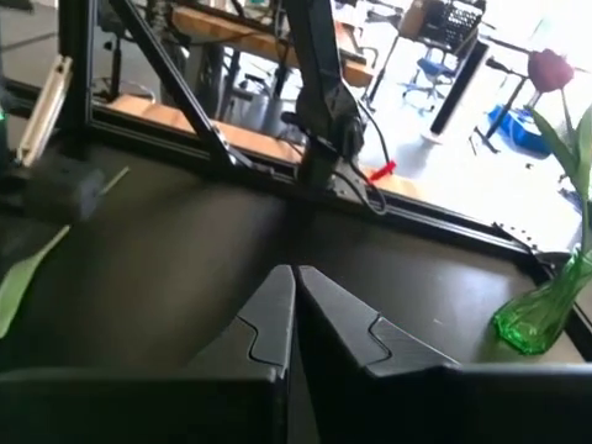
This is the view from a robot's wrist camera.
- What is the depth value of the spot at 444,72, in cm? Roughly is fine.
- It's roughly 394 cm from the lens.
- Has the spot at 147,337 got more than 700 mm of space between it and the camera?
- No
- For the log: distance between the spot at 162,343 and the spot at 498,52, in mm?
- Roughly 4232 mm.
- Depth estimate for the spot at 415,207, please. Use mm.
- 680 mm from the camera.
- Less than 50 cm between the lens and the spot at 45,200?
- Yes
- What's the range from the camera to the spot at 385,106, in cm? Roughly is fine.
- Looks like 392 cm.
